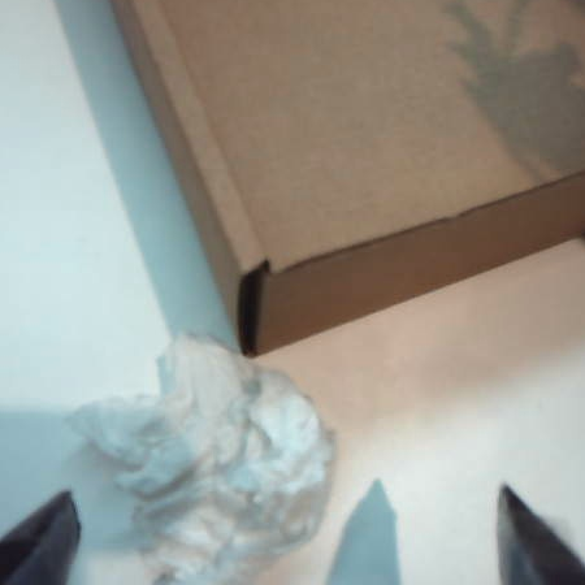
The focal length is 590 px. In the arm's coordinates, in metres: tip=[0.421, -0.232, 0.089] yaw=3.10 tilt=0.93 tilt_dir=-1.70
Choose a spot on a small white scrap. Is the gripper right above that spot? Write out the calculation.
Small white scrap: at (229, 454)
Spot straight below the gripper: (280, 514)
Gap right in the image ≈ -0.011 m
Gap up in the image ≈ 0.011 m
Image right, in the arm's axes = (cos(yaw), sin(yaw)) = (cos(3.10), sin(3.10)) = (-0.999, 0.042)
Image up, in the arm's axes = (-sin(yaw), cos(yaw)) = (-0.042, -0.999)
Move = gap right × image right + gap up × image up = -0.011 × (-0.999, 0.042) + 0.011 × (-0.042, -0.999) = (0.011, -0.011) m
Goal = tip + move = (0.421, -0.232) + (0.011, -0.011) = (0.432, -0.243) m
Length of the move = √(0.011² + (-0.011)²) = 0.016 m
Lined up (within 0.02 m)? 0.016 < 0.02, so yes
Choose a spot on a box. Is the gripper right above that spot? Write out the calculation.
Box: at (388, 129)
Spot straight below the gripper: (280, 514)
Gap right in the image ≈ 0.026 m
Gap up in the image ≈ 0.110 m
Image right, in the arm's axes = (cos(yaw), sin(yaw)) = (cos(3.10), sin(3.10)) = (-0.999, 0.042)
Image up, in the arm's axes = (-sin(yaw), cos(yaw)) = (-0.042, -0.999)
Move = gap right × image right + gap up × image up = 0.026 × (-0.999, 0.042) + 0.110 × (-0.042, -0.999) = (-0.031, -0.109) m
Goal = tip + move = (0.421, -0.232) + (-0.031, -0.109) = (0.390, -0.341) m
Length of the move = √((-0.031)² + (-0.109)²) = 0.113 m
Lined up (within 0.02 m)? 0.113 ≥ 0.02, so no
